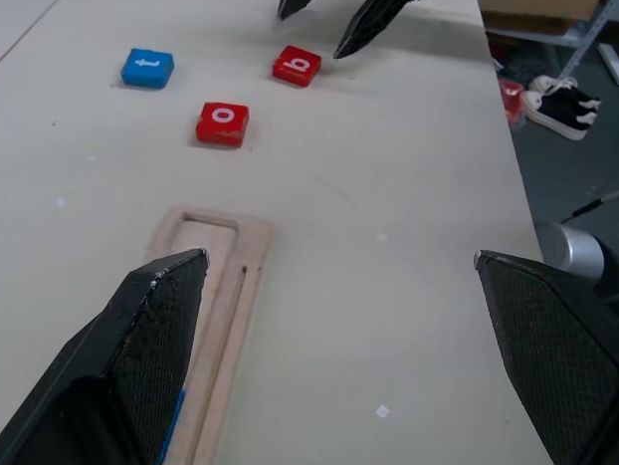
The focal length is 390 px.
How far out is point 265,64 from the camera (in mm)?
293

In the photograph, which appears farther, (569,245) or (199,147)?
(569,245)

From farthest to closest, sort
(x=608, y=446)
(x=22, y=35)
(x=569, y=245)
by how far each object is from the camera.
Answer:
(x=569, y=245) > (x=22, y=35) > (x=608, y=446)

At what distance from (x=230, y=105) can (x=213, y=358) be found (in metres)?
0.163

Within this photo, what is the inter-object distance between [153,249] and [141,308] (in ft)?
0.470

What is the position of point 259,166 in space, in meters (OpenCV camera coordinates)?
(-0.030, -0.040, 0.238)

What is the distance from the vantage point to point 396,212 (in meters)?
0.232

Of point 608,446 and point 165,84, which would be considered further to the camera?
point 165,84

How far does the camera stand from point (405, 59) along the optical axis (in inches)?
12.66

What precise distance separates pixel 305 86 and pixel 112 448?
0.874ft

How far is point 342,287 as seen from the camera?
0.658 feet

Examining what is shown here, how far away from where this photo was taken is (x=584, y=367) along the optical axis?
0.064 meters

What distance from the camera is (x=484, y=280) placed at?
9.8 centimetres

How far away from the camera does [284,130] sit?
257mm

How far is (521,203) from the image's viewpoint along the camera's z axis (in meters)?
0.250

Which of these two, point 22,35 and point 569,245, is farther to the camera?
point 569,245

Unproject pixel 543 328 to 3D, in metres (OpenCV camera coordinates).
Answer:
(0.044, 0.018, 0.074)

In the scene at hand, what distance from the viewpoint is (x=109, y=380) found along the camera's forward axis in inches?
2.21

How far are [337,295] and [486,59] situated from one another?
272 millimetres

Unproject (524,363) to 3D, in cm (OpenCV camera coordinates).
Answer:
(4.4, 2.7, 8.1)

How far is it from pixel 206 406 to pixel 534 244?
20.1cm

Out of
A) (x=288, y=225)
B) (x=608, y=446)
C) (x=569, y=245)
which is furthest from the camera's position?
(x=569, y=245)
